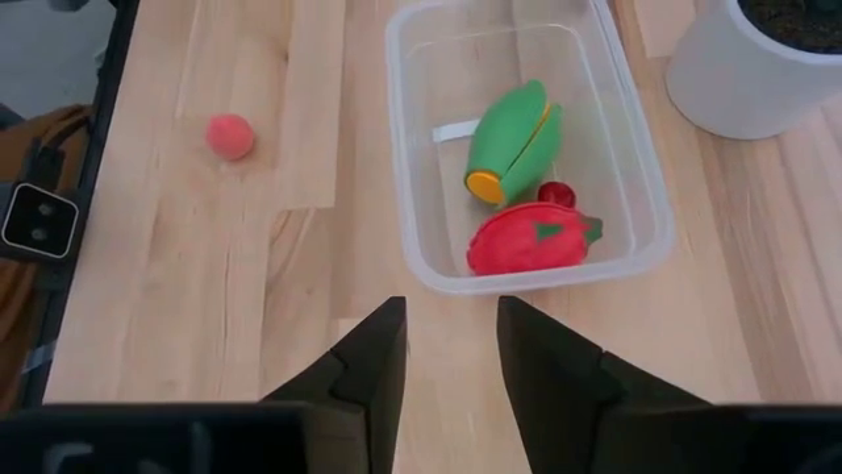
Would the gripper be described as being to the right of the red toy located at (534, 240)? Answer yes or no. no
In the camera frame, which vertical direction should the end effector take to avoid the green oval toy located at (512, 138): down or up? down
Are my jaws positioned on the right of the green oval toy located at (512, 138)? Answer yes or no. no
